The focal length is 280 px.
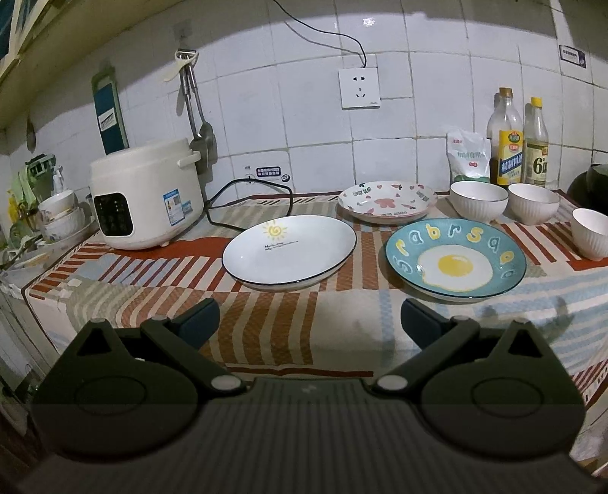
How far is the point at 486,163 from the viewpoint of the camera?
550 mm

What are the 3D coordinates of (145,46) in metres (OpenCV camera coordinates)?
(-0.444, -0.519, 0.560)

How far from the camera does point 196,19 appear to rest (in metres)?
0.521

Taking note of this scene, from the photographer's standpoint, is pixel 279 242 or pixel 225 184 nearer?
pixel 279 242

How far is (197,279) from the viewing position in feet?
1.379

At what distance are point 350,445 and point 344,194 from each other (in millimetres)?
567

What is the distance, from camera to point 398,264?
365 mm

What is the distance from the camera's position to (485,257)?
0.356 m

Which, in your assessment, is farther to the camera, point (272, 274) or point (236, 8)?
point (236, 8)

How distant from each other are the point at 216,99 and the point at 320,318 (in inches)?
22.80

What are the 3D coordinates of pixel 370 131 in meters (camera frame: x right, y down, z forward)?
(0.146, -0.238, 0.610)

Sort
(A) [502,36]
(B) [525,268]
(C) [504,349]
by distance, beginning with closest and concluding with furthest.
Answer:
(C) [504,349] < (B) [525,268] < (A) [502,36]

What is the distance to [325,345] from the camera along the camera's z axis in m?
0.289

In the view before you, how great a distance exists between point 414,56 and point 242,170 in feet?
1.658

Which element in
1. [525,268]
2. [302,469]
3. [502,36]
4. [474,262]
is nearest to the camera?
[302,469]

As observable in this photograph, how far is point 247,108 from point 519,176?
67.7cm

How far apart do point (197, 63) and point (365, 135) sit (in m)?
0.457

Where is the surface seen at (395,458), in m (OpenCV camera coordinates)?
(0.016, 0.039, 0.037)

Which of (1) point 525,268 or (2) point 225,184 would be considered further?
(2) point 225,184

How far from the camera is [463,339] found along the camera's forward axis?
7.5 centimetres

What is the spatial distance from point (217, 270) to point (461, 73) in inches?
26.03

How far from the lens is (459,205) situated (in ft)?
1.485

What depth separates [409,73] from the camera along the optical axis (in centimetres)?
53.2
